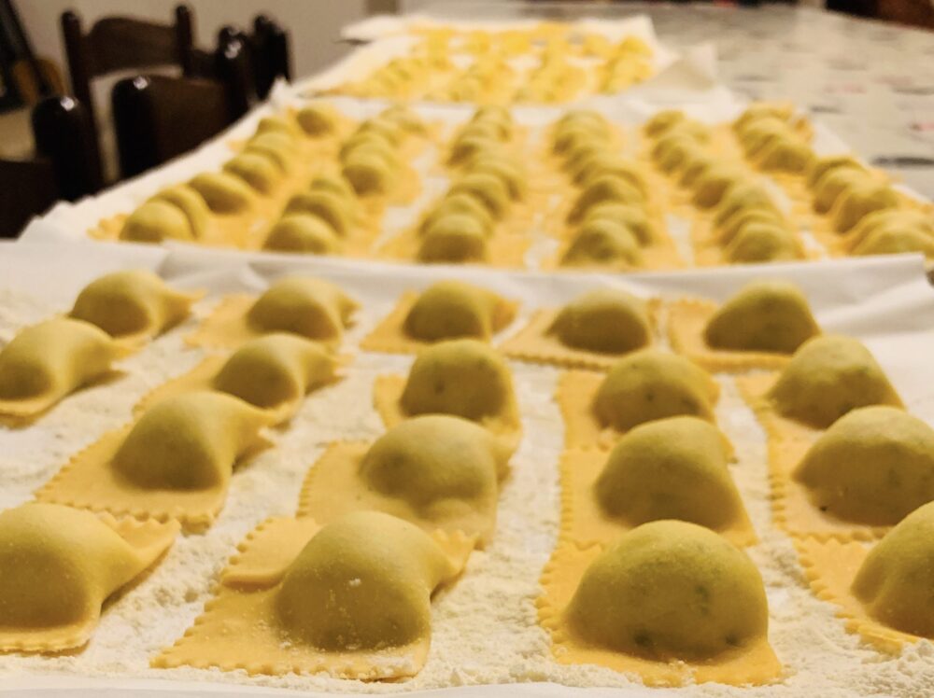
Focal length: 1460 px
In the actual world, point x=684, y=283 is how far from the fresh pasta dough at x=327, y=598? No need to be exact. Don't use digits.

Fifteen centimetres.

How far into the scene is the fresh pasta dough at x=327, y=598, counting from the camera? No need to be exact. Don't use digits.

Twenty-nine centimetres.

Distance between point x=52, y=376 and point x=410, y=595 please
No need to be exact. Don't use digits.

Eleven centimetres.

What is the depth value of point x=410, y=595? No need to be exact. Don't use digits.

Twenty-nine centimetres.

